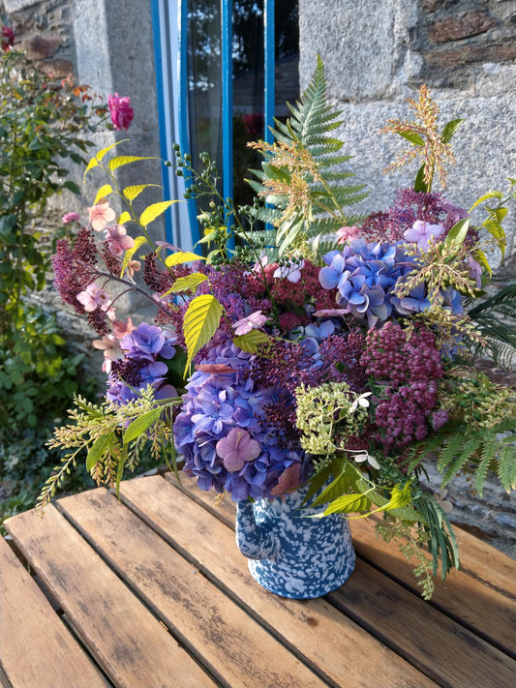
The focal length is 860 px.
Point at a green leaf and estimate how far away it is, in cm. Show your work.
Pixel: (200, 323)
Endpoints: (186, 366), (210, 294)
Size in the image = sqrt((210 - 186)^2 + (366 - 294)^2) = 76 px
Actual size: about 7.6 cm
Depth = focal length * actual size / size in the image = 860 * 7.6 / 76 = 86.0 cm
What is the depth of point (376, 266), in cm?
92.1
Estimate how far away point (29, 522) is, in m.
1.31
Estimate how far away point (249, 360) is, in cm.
93.8
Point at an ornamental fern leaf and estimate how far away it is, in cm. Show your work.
Pixel: (306, 171)
Endpoints: (298, 247), (318, 57)
Size in the image = sqrt((318 - 298)^2 + (247 - 57)^2) = 191 px
Actual size: about 22.7 cm
Depth = focal length * actual size / size in the image = 860 * 22.7 / 191 = 102.2 cm
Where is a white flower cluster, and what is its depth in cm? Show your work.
Pixel: (328, 416)
Endpoints: (303, 448), (350, 389)
Size in the image = sqrt((350 - 303)^2 + (448 - 389)^2) = 75 px
Actual size: about 7.5 cm
Depth = focal length * actual size / size in the image = 860 * 7.5 / 75 = 86.0 cm
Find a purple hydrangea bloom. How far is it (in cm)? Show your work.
Pixel: (221, 425)
Endpoints: (209, 351), (252, 496)
Size in the image = sqrt((252 - 209)^2 + (496 - 351)^2) = 151 px
Actual size: about 16.3 cm
Depth = focal length * actual size / size in the image = 860 * 16.3 / 151 = 92.8 cm
